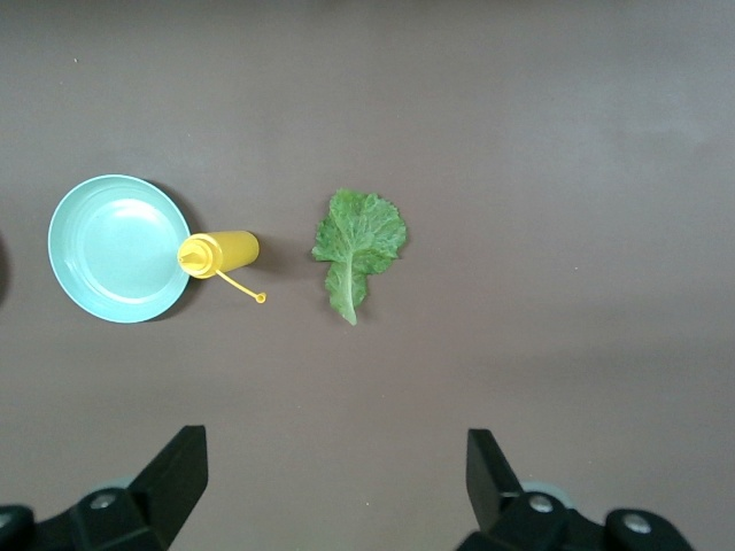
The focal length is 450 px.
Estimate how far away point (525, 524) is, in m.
0.097
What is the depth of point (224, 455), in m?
0.651
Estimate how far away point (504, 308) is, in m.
0.595
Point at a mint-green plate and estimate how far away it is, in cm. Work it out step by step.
Pixel: (118, 232)
Edges: (118, 175), (118, 321)
Span in the image = 321 - 175 = 146 px
True span ≈ 20.0 cm
Distance from the camera = focal length × true span / span in the image = 450 × 20.0 / 146 = 61.6 cm
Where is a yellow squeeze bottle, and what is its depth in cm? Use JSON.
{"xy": [213, 253], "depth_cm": 46.2}
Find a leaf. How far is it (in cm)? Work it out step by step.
Pixel: (361, 235)
Edges: (326, 288), (382, 198)
Span in the image = √((382 - 326)² + (288 - 198)²) = 106 px
True span ≈ 13.9 cm
Distance from the camera = focal length × true span / span in the image = 450 × 13.9 / 106 = 59.0 cm
